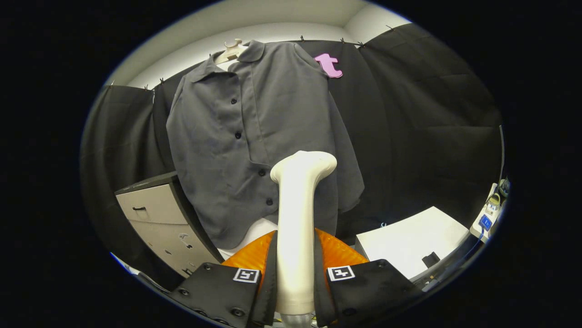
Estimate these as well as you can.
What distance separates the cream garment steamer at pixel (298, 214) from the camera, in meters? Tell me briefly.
In camera coordinates, the cream garment steamer at pixel (298, 214) has a depth of 0.12 m.

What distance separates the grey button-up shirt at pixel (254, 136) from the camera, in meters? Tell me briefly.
In camera coordinates, the grey button-up shirt at pixel (254, 136) has a depth of 0.30 m.

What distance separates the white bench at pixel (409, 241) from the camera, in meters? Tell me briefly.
In camera coordinates, the white bench at pixel (409, 241) has a depth of 0.43 m.

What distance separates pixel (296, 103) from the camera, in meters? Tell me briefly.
In camera coordinates, pixel (296, 103) has a depth of 0.29 m.

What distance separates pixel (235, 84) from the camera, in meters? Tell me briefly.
In camera coordinates, pixel (235, 84) has a depth of 0.29 m.

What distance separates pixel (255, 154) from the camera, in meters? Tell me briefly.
In camera coordinates, pixel (255, 154) has a depth of 0.31 m.

